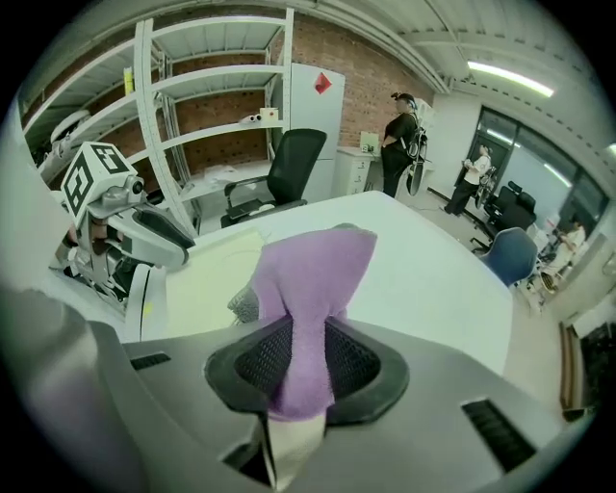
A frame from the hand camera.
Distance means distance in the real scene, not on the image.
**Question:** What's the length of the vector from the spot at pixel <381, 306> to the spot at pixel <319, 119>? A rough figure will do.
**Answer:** 1529 mm

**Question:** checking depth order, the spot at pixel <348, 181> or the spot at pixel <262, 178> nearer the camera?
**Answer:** The spot at pixel <262, 178>

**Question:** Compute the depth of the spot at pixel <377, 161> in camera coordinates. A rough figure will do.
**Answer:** 1918 mm

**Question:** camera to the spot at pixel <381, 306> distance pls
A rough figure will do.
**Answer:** 217 mm

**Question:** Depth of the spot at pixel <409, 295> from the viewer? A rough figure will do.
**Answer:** 231 mm

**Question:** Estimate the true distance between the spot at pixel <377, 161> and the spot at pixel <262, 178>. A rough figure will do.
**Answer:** 1830 mm

